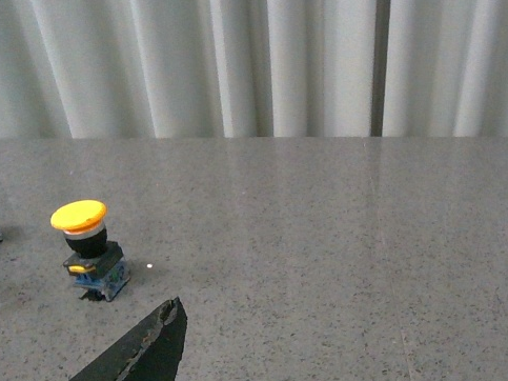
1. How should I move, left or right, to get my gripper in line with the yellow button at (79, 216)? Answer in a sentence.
Pretty sure it's left.
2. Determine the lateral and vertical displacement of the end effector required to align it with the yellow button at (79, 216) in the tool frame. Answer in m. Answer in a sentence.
You'd move 0.181 metres to the left and 0.088 metres down.
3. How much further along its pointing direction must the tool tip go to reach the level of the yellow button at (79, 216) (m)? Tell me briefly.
0.195 metres or so.
